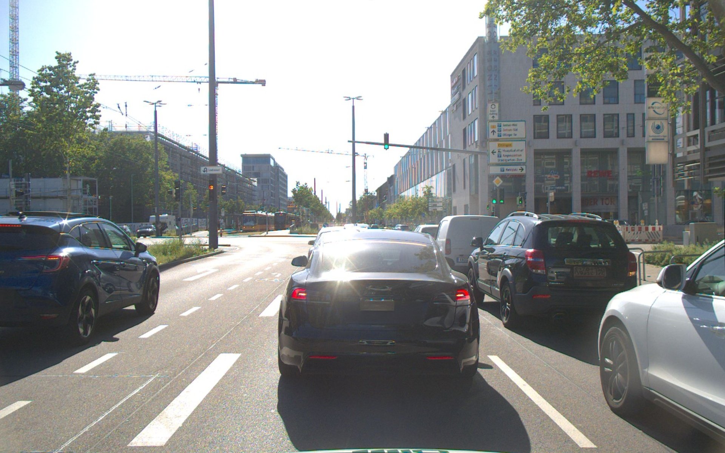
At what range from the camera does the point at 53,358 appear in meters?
6.95

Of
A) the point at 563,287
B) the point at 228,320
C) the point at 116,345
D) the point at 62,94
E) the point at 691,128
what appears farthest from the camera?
the point at 691,128

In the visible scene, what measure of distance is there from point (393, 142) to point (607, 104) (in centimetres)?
4302

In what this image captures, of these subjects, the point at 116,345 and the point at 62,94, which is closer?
the point at 116,345

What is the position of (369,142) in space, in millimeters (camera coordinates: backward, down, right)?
(-33152, -4157, 34)

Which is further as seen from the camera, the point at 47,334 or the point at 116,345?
the point at 116,345

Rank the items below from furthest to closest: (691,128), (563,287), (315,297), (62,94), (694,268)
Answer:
1. (691,128)
2. (62,94)
3. (563,287)
4. (315,297)
5. (694,268)

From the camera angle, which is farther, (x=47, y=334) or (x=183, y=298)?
(x=183, y=298)

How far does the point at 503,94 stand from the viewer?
67643mm

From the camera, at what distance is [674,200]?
220 feet

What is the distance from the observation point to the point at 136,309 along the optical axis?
382 inches

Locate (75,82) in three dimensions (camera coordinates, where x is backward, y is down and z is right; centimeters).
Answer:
(-1769, -389, -849)

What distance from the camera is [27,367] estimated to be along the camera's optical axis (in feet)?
21.2

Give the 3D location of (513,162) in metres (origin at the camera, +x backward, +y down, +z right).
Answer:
(-33.08, -3.13, 7.88)

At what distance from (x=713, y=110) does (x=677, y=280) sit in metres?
28.4

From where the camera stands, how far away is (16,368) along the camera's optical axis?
21.1ft

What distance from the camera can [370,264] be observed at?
321 inches

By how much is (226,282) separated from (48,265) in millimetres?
8939

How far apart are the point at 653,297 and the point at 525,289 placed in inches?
157

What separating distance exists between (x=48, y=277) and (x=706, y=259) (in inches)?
257

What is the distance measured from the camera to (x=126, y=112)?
32495 mm

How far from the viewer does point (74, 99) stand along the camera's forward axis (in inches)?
667

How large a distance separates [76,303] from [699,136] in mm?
27488
